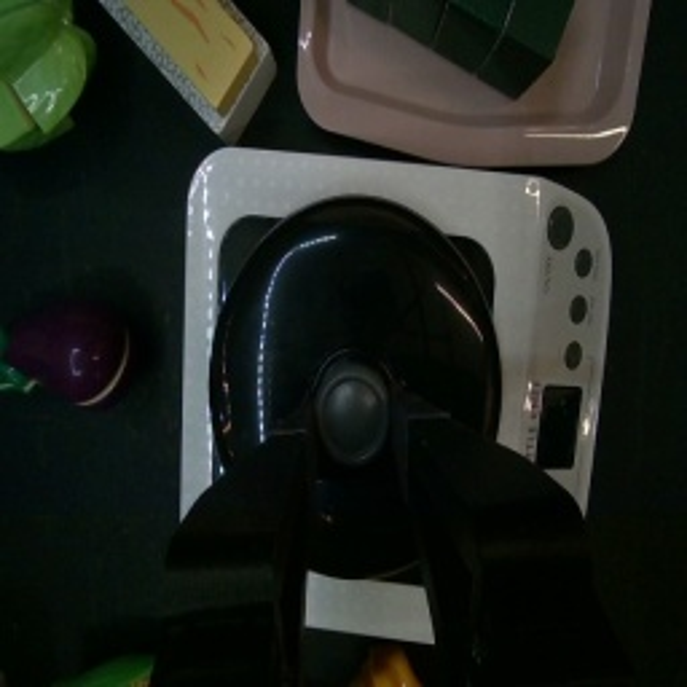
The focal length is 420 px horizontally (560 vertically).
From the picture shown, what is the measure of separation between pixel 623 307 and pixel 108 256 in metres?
0.25

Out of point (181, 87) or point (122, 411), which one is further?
point (122, 411)

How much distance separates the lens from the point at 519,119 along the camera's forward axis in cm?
19.1

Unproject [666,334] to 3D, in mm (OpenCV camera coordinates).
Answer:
(154, -5, 199)

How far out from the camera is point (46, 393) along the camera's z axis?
213 mm

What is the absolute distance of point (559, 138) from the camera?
18.7cm

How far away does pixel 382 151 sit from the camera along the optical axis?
0.20 metres

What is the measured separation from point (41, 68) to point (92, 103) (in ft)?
0.10

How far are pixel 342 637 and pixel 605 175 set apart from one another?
8.44 inches

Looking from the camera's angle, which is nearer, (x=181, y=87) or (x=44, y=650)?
(x=181, y=87)

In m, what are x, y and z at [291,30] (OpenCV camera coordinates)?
(-0.025, -0.110, 0.193)

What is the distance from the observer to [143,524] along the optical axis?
218 millimetres

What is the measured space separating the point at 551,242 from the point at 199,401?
0.15m

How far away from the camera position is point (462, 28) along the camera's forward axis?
16.7 cm

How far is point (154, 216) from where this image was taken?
20.3cm

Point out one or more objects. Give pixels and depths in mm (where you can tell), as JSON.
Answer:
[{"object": "black domed pot lid", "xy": [363, 323]}, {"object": "white stove", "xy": [242, 202], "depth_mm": 170}, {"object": "purple eggplant", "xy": [68, 350], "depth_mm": 174}, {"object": "pink tray", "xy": [457, 122], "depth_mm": 190}]

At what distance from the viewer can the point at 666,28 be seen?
187mm
